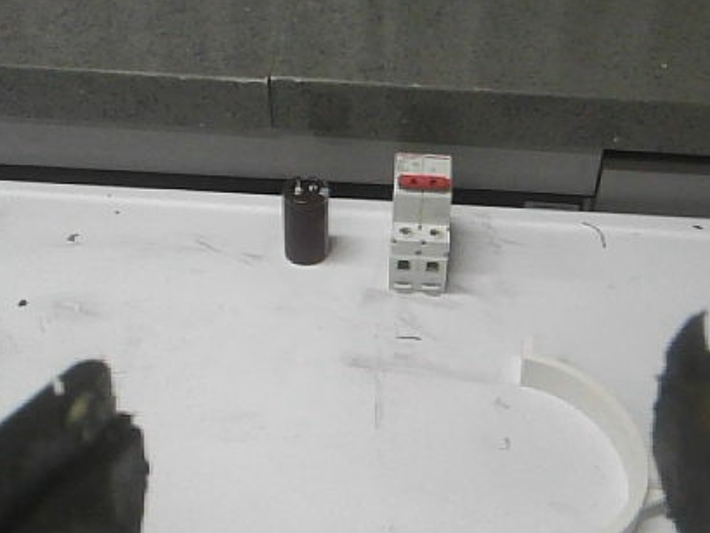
Relative to my fingers, the breaker at x=417, y=257 is on my right.
Along where the gripper points, the separation between its tips and the breaker at x=417, y=257 is 370 millimetres.
